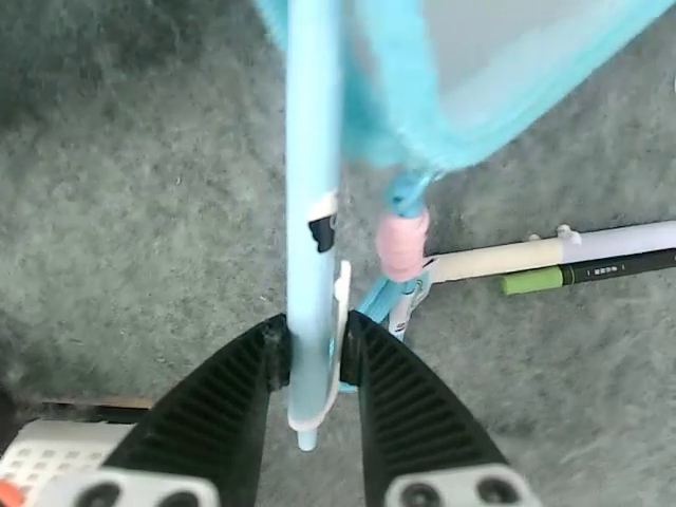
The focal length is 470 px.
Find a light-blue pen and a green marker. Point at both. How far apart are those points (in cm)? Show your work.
Light-blue pen: at (314, 158), depth ≈ 10.0 cm
Green marker: at (592, 271), depth ≈ 21.4 cm
Difference in the image plane ≈ 11.9 cm
Depth difference = 21.4 - 10.0 = 11.4 cm
Straight-line distance = √(difference in the image plane² + depth difference²) = √(11.9² + 11.4²) = 16.5 cm
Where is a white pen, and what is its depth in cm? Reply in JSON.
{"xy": [506, 257], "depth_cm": 21.2}
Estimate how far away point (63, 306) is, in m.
0.213
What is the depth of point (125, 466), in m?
0.077
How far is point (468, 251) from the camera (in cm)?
21.3
